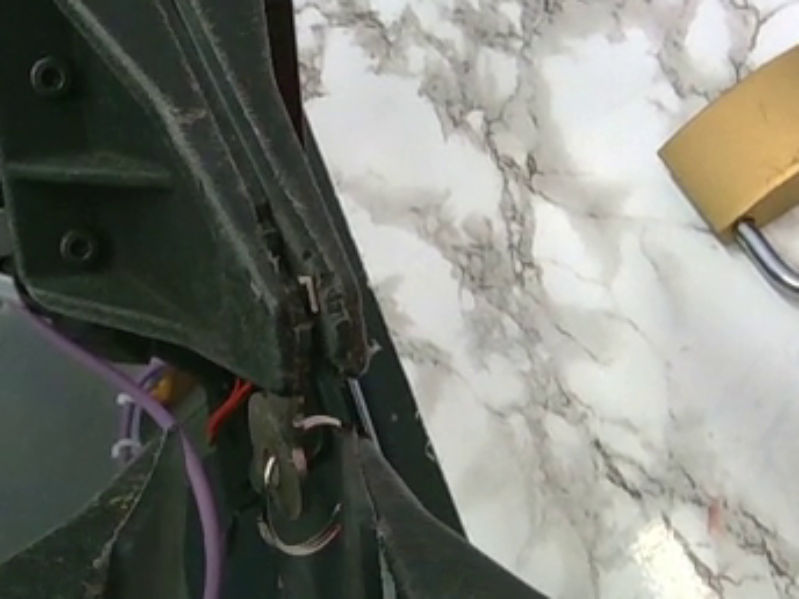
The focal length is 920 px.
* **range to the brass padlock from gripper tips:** 10.7 inches
